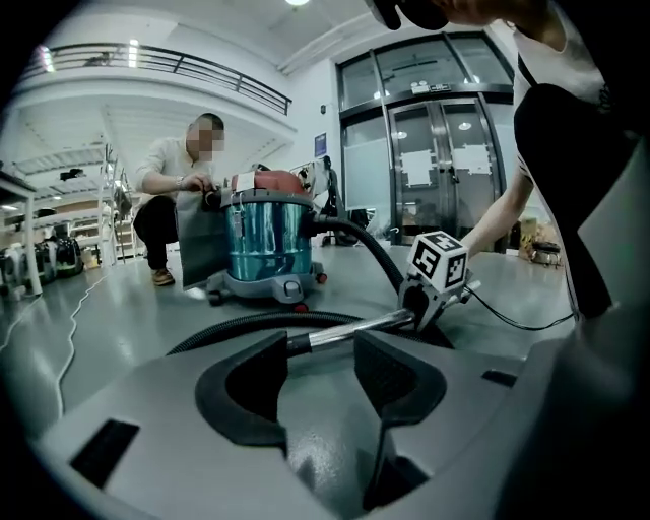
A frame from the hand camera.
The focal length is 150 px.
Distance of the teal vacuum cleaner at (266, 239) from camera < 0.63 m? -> Yes
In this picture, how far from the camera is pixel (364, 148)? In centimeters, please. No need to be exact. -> It's roughly 245 cm from the lens.
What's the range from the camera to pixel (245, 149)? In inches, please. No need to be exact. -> It's about 121 in away.
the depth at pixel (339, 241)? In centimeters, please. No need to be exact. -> That's 250 cm.
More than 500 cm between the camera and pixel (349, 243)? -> No
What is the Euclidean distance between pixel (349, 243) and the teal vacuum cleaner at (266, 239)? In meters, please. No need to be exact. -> That's roughly 2.08 m.
